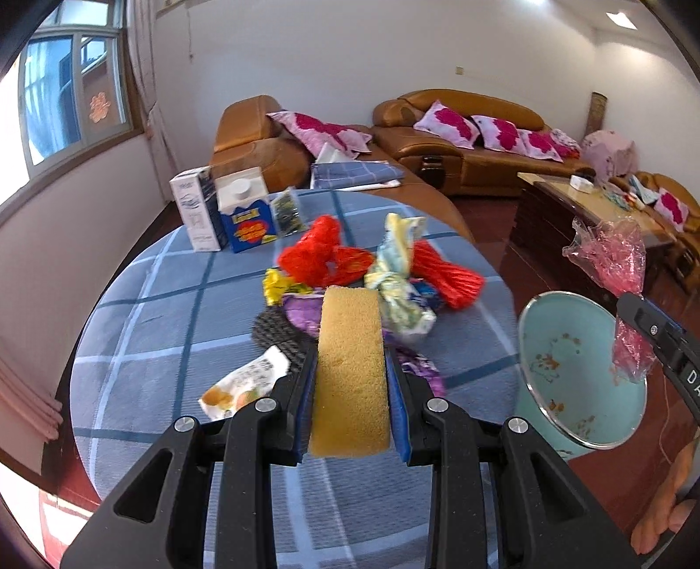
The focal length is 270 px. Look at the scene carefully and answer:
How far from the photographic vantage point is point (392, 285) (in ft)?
0.79

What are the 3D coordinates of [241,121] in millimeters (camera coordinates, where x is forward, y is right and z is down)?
(1129, -557, -835)

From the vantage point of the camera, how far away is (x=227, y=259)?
0.37 metres

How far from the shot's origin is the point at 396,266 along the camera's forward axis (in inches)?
10.05

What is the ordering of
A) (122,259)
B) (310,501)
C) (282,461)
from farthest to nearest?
1. (122,259)
2. (310,501)
3. (282,461)

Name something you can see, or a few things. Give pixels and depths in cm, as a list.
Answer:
- worktop (143, 333): 25.9 cm
- yellow sponge (351, 368): 10.6 cm

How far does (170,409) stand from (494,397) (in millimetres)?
284

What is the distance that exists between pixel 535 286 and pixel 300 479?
1.41 metres

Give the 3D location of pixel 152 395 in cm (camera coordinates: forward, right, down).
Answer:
(19.9, -19.4, 10.8)

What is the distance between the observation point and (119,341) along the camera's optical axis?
0.25 m

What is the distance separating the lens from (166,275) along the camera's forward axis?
0.34 m

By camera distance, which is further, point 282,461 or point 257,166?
point 257,166

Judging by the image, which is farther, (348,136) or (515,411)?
(348,136)

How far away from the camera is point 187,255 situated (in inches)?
14.96

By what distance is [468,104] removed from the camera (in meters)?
1.93

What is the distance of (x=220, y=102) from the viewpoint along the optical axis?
181.6 cm

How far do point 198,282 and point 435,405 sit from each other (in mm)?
350

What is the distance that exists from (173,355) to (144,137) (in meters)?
2.39
